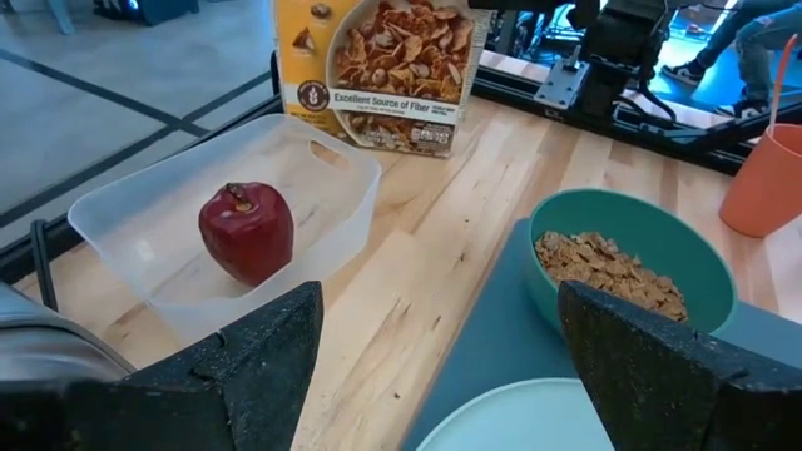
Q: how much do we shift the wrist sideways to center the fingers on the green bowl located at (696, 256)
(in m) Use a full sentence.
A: To line the gripper up with the green bowl located at (696, 256), it needs to move 0.221m right.
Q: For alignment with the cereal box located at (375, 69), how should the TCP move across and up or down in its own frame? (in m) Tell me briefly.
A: Move 0.044m left and 0.069m up.
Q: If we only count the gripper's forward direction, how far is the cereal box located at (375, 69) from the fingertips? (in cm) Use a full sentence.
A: Along the tool axis, the cereal box located at (375, 69) sits beyond the tool tip by 37.7cm.
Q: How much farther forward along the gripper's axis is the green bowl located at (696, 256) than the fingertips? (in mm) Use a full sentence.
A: Measured along the approach axis, the fingertips are short of the green bowl located at (696, 256) by 198mm.
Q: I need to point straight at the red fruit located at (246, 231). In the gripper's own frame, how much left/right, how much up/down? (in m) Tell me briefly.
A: It's 0.119m left and 0.040m down.
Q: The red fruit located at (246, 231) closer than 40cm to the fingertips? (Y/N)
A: Y
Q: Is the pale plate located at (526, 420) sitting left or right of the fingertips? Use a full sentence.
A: From the hand's current position, the pale plate located at (526, 420) is to the right.
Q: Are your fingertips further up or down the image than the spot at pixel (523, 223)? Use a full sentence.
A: In the image, the fingertips appear further down.
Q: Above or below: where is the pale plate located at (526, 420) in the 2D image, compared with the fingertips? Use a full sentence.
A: The pale plate located at (526, 420) appears below the fingertips in the 2D image.
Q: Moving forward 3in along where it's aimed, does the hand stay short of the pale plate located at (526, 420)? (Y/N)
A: Y
